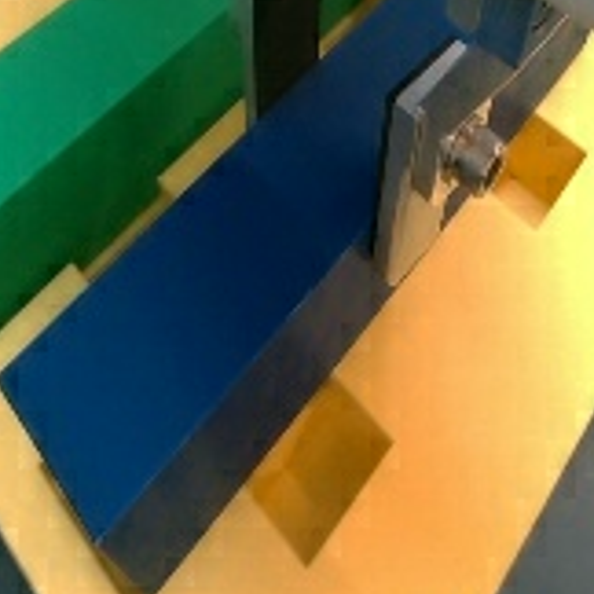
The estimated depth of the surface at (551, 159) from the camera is 198 mm.
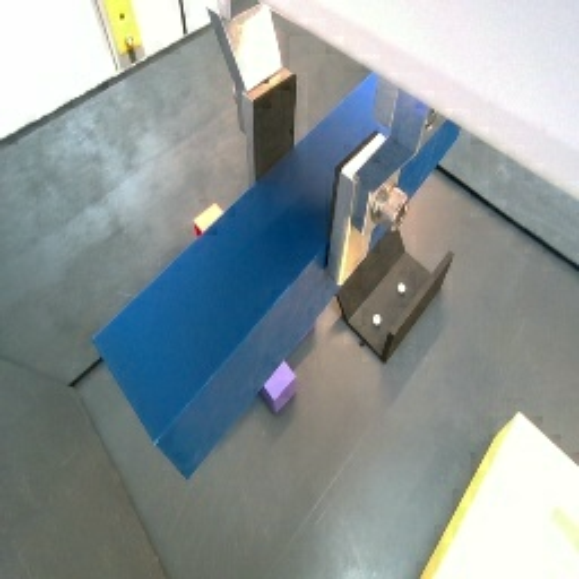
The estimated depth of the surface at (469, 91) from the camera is 60 mm.
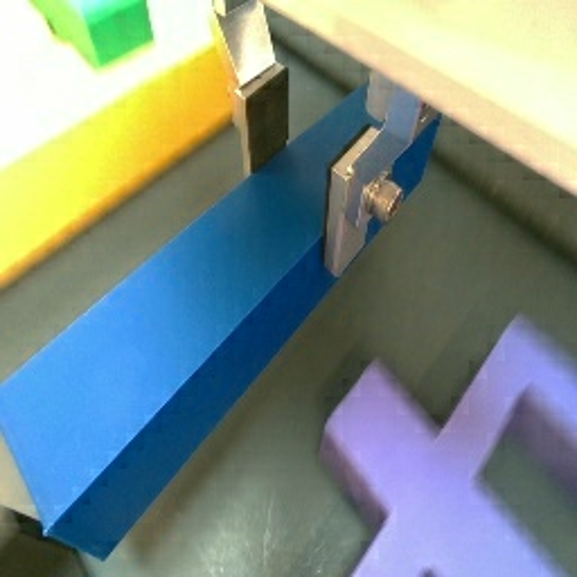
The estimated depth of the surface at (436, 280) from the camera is 211 mm.
